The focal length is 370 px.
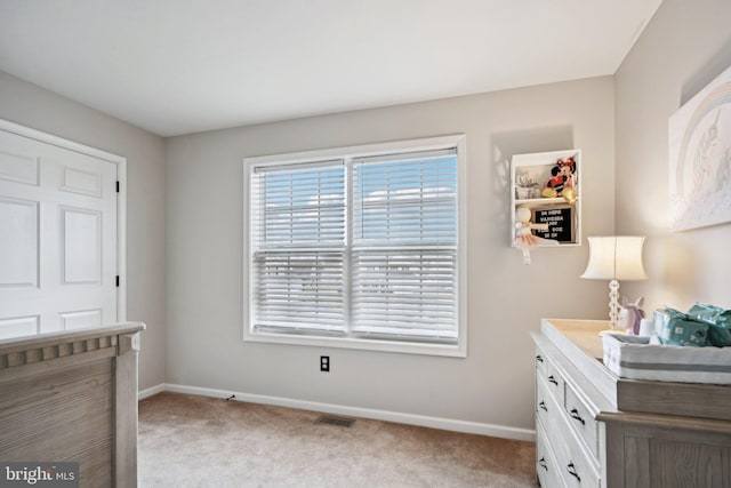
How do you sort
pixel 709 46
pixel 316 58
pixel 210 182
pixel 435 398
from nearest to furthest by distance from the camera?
pixel 709 46
pixel 316 58
pixel 435 398
pixel 210 182

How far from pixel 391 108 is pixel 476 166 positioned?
2.82 ft

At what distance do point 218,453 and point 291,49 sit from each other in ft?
8.67

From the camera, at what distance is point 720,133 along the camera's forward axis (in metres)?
1.35

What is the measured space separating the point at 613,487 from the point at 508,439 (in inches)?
71.0

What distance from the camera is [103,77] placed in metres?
2.59

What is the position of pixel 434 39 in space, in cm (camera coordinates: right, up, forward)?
(40, 119, 217)

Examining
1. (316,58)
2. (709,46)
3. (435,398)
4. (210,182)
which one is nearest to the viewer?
(709,46)

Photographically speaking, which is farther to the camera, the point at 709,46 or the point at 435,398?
the point at 435,398

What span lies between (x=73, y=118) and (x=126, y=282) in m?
1.42

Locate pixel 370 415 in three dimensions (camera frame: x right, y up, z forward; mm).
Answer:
(42, -1395, 3041)

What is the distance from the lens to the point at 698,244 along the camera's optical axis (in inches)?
60.6

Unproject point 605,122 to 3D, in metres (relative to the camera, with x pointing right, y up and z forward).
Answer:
(1.66, 0.83, 2.57)

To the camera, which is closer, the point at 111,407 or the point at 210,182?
the point at 111,407

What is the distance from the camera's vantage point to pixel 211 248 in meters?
3.63

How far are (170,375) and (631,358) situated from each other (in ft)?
12.9

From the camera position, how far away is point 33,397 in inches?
48.8

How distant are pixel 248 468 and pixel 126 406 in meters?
1.10

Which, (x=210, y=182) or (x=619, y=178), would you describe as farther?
(x=210, y=182)

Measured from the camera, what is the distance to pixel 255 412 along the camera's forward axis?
125 inches

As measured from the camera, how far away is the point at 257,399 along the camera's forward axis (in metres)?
3.39

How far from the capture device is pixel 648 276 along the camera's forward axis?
2.05 m

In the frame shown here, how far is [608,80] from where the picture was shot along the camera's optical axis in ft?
8.46
